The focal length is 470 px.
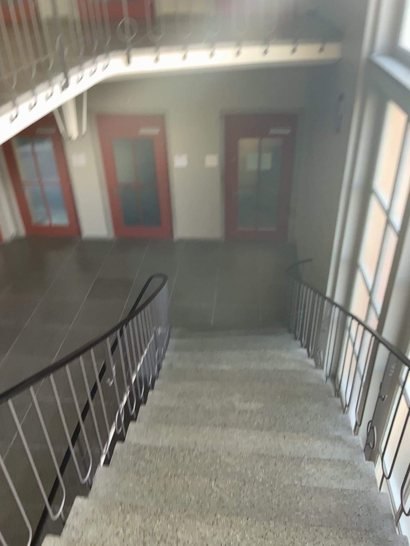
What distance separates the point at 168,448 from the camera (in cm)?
305

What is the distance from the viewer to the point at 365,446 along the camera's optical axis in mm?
2978

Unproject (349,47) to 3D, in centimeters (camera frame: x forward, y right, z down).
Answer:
(440, 137, -214)

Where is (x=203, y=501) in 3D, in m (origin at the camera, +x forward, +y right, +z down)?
(2.41, -0.01, 1.18)

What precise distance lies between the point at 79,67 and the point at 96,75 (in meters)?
0.28

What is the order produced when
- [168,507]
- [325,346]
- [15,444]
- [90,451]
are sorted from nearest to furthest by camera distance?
[15,444], [168,507], [90,451], [325,346]

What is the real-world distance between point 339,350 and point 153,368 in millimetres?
1705

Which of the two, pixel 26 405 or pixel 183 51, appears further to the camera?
pixel 183 51

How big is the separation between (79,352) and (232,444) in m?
1.33

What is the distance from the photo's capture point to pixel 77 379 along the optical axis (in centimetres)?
238

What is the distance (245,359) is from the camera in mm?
4853

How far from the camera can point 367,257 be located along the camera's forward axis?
411cm

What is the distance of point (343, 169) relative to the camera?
463 centimetres

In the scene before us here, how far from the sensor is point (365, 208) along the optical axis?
14.8ft

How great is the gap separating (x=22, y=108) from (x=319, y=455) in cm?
307

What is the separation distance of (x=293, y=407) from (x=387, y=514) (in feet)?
4.56

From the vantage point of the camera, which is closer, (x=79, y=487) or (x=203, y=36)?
(x=79, y=487)

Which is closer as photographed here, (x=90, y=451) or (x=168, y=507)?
(x=168, y=507)

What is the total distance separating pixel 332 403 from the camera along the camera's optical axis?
12.7 ft

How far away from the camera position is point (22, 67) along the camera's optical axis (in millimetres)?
3062

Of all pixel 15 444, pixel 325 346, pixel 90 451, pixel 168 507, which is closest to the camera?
pixel 15 444

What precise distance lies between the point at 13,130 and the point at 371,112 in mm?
3018

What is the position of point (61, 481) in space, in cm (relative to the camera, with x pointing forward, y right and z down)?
(223, -69, 100)
